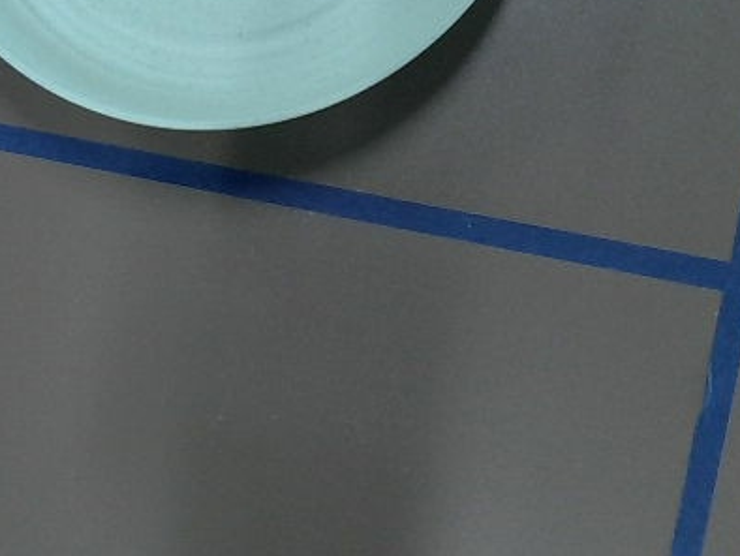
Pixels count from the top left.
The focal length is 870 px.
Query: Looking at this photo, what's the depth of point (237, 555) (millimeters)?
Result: 314 mm
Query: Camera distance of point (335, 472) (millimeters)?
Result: 311 mm
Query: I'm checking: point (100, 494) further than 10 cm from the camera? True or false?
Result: true
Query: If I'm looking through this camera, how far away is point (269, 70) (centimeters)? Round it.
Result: 30 cm
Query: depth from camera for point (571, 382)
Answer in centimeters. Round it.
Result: 31 cm
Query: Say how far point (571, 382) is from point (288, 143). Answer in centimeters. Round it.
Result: 13 cm
